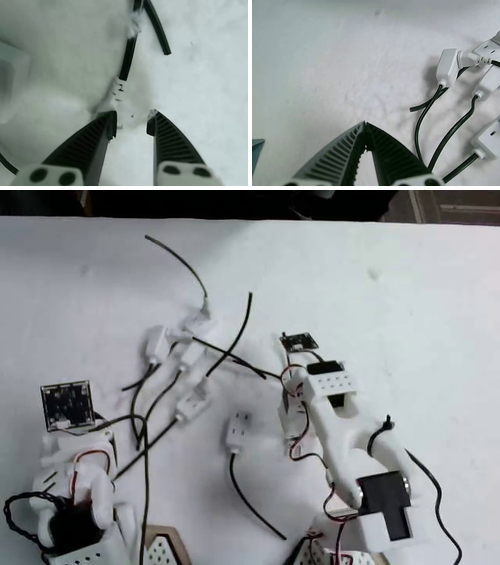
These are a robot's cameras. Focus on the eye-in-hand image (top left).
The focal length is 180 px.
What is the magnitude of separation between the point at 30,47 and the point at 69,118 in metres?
0.06

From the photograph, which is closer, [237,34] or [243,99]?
[237,34]

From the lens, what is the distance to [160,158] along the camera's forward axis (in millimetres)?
86

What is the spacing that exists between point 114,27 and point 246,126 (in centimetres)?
12.0

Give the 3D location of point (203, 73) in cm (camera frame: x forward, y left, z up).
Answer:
(11.1, -5.1, 1.1)

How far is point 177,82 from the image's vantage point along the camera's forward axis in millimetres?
115

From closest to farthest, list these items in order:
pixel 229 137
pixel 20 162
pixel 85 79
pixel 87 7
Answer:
pixel 87 7 < pixel 85 79 < pixel 229 137 < pixel 20 162

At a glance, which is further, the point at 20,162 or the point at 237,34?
the point at 20,162

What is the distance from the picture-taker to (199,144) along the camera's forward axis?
0.14m

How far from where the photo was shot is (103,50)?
10.6cm

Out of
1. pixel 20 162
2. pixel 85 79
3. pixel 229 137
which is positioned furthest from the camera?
pixel 20 162

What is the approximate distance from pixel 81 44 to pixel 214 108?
0.327 ft

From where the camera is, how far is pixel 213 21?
0.313 feet

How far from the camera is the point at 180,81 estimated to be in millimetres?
115

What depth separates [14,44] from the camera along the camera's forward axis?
0.11m

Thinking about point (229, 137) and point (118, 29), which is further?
point (229, 137)

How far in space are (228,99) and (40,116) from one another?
136 mm

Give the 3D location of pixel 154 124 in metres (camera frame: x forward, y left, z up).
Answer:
(0.116, -0.021, -0.022)

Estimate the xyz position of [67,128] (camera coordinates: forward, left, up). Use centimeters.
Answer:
(14.0, 4.3, -3.0)

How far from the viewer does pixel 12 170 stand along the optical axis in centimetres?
15.7

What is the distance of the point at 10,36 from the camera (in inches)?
4.08

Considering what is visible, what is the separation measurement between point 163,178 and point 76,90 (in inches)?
3.07

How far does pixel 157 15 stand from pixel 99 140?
0.247 feet
